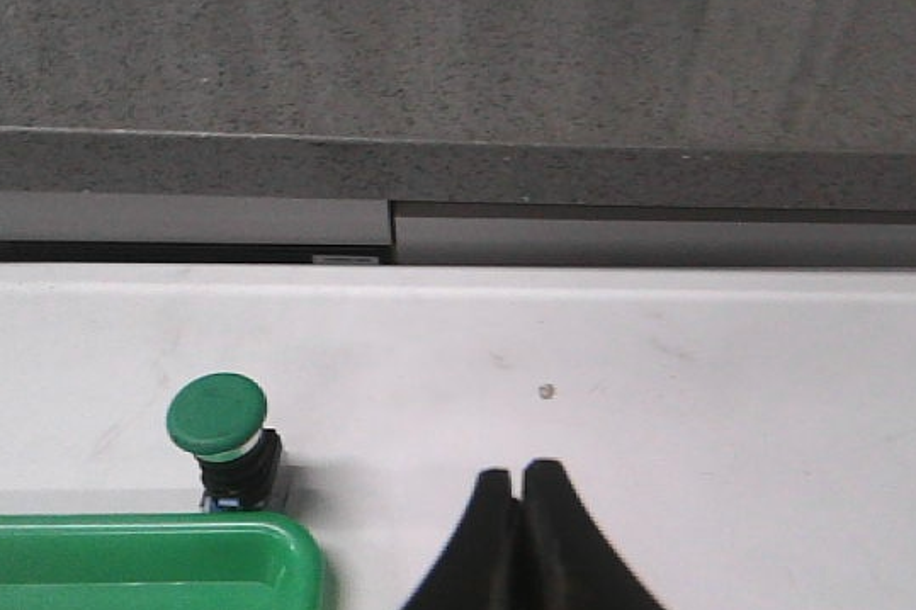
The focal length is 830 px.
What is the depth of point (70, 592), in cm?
36.1
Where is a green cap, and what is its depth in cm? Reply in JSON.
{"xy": [220, 410], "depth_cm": 33.9}
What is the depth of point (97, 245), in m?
0.50
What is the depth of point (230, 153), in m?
0.43
